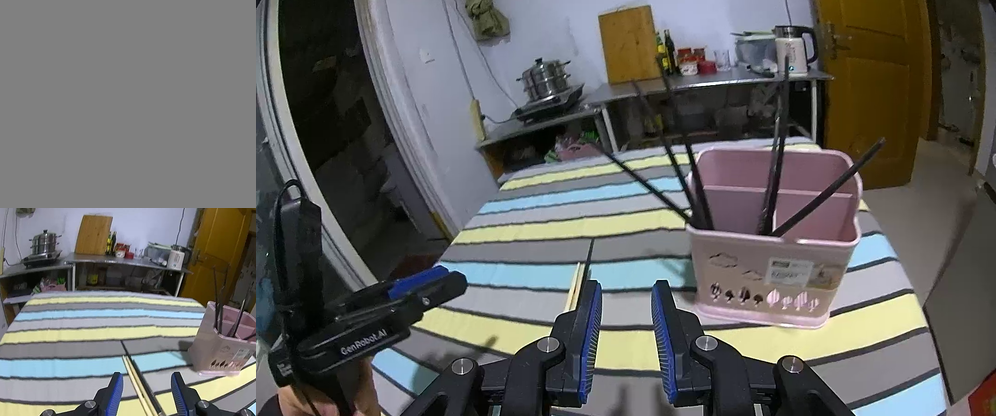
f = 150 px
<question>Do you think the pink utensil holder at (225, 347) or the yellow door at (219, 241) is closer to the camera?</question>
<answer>the pink utensil holder</answer>
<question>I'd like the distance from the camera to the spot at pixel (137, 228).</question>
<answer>57.2 in</answer>
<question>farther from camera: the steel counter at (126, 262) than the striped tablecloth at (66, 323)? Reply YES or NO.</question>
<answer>YES</answer>
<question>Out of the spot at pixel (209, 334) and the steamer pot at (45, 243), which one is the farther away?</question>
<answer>the steamer pot at (45, 243)</answer>
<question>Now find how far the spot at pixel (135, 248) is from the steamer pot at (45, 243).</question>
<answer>37.5 in</answer>
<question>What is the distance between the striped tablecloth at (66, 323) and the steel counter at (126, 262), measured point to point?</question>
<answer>37.5 in</answer>
